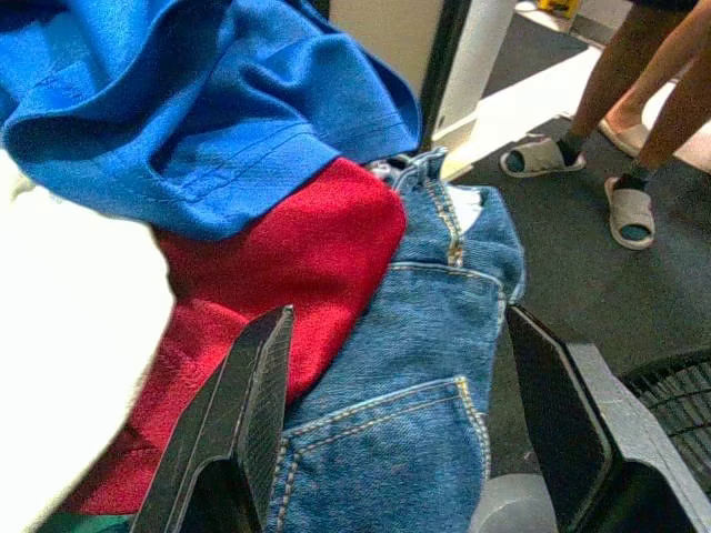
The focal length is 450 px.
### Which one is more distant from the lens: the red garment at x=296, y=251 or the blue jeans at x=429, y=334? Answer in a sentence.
Between the red garment at x=296, y=251 and the blue jeans at x=429, y=334, the object deeper in the scene is the blue jeans.

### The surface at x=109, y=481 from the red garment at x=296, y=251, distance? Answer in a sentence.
The direct distance between the surface at x=109, y=481 and the red garment at x=296, y=251 works out to 8.1 centimetres.

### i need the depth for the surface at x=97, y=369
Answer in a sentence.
In camera coordinates, the surface at x=97, y=369 has a depth of 10.4 centimetres.

